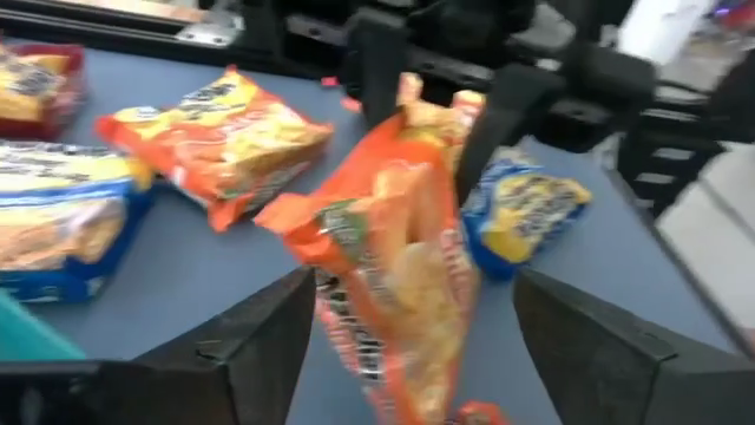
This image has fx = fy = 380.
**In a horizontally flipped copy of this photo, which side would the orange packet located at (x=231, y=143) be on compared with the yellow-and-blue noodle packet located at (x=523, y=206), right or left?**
right

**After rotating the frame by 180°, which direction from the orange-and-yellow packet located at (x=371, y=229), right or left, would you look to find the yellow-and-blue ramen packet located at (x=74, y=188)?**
right

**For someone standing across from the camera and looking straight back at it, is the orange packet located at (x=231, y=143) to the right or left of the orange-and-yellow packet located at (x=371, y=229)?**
right

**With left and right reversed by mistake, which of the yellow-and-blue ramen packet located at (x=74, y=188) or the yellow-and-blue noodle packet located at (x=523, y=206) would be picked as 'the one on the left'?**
the yellow-and-blue noodle packet

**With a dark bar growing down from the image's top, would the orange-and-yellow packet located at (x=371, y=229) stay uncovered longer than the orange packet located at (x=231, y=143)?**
yes

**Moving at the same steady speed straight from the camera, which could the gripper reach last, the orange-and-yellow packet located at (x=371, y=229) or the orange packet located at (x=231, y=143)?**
the orange packet

